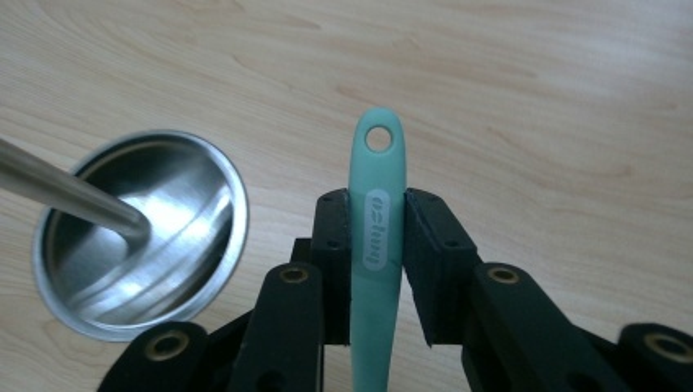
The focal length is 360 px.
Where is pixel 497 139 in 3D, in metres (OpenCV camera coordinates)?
(0.109, -0.040, 0.255)

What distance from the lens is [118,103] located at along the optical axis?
0.917 ft

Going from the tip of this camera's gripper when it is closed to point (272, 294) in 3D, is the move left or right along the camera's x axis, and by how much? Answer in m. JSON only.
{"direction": "left", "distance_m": 0.022}

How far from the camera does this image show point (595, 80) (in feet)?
0.88

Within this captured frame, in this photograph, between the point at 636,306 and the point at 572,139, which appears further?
the point at 572,139

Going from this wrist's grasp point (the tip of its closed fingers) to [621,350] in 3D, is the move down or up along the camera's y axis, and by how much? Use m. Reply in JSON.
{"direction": "down", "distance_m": 0.019}

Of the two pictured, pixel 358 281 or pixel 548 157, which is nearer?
pixel 358 281

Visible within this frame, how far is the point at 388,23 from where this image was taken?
29.4 cm

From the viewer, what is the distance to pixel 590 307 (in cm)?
21.4

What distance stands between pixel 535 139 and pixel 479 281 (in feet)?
0.73

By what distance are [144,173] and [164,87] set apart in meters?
0.08

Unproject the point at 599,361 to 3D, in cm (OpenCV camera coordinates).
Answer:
(3.5, 2.3, 4.9)

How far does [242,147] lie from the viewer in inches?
10.30

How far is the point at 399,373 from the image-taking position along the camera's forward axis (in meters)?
0.21

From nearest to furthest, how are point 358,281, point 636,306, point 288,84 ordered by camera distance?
point 358,281
point 636,306
point 288,84

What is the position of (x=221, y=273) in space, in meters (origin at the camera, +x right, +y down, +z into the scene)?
(-0.081, 0.051, 0.230)

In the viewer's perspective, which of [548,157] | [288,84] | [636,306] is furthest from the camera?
[288,84]

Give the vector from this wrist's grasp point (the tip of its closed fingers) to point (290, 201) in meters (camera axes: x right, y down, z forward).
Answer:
(-0.047, -0.002, 0.134)

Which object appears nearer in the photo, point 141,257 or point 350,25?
point 141,257

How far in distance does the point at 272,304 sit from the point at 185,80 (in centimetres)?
27.4

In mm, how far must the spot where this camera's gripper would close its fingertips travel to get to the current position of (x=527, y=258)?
159

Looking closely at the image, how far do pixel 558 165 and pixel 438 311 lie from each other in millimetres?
217

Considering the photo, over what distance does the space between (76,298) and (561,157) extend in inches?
13.33

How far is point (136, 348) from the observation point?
2.15 inches

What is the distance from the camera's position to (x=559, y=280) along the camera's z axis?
22.1cm

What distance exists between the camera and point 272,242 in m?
0.24

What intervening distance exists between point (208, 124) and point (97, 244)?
112 mm
